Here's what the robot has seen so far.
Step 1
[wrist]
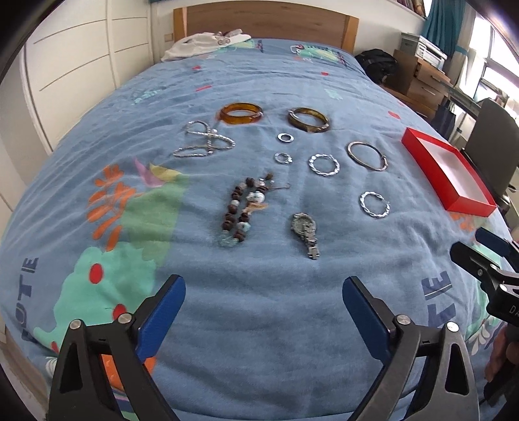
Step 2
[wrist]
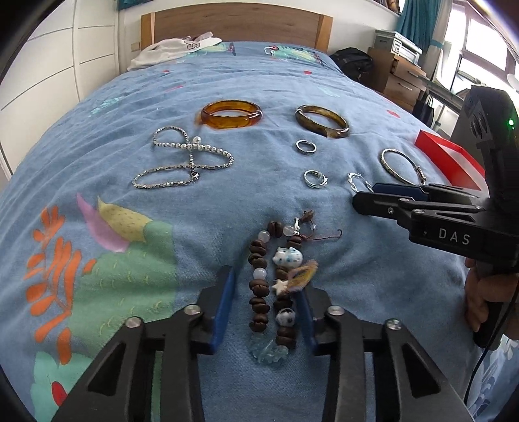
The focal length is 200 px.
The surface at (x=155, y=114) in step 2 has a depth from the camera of 8.5 inches.
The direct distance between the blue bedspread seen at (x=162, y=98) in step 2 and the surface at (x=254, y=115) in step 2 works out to 7.7 inches.
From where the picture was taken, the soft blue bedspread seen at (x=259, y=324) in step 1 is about 5.5 inches away.
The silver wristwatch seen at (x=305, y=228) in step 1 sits 7.6 inches from the camera.
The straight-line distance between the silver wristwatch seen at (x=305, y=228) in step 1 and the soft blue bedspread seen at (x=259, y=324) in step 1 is 4.0 inches.
